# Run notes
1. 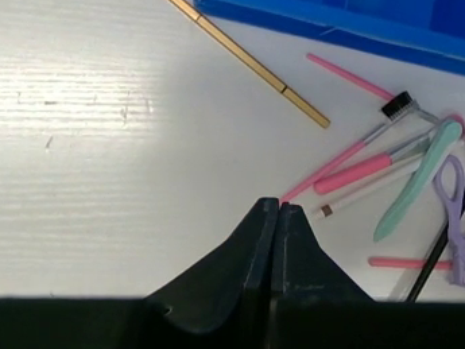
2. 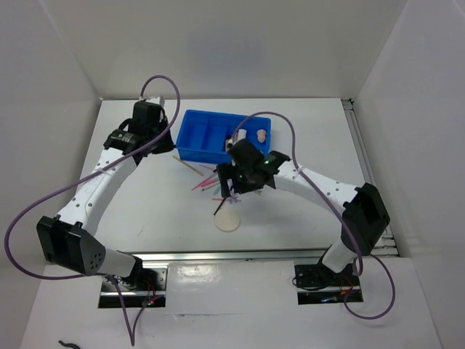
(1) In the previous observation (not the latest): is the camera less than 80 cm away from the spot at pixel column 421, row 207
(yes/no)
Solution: yes
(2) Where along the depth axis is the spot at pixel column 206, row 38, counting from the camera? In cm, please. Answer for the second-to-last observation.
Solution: approx. 35.4 cm
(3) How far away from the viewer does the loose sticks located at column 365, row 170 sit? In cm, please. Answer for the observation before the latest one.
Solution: approx. 37.0 cm
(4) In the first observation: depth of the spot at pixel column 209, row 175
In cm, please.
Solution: approx. 36.7 cm
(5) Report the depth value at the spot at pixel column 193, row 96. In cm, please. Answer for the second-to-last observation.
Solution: approx. 35.8 cm
